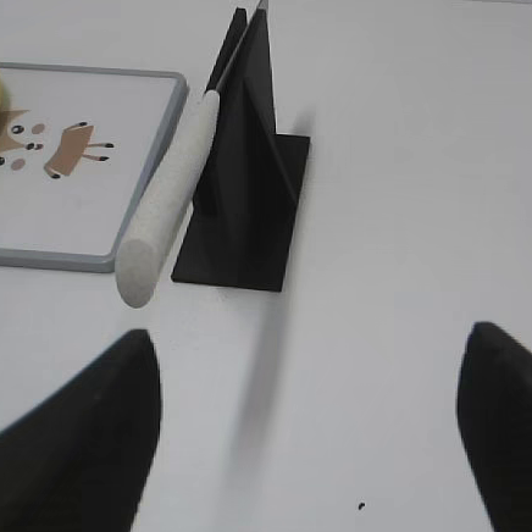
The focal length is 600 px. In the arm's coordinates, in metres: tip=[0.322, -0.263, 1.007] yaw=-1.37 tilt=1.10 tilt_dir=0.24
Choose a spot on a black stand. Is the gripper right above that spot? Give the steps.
Black stand: pixel (245, 212)
Where the gripper would land: below the image
Offset right in the image ~ -0.055 m
Offset up in the image ~ 0.217 m
Image right, in the arm's axes = (cos(yaw), sin(yaw)) = (cos(-1.37), sin(-1.37)) = (0.199, -0.980)
Image up, in the arm's axes = (-sin(yaw), cos(yaw)) = (0.980, 0.199)
Move = offset right * image right + offset up * image up = -0.055 * (0.199, -0.980) + 0.217 * (0.980, 0.199) = (0.202, 0.097) m
Target = tip + move = (0.322, -0.263) + (0.202, 0.097) = (0.524, -0.166) m
Distance to move = sqrt(0.202**2 + 0.097**2) = 0.224 m
Lined up (within 0.02 m)? 0.224 >= 0.02, so no
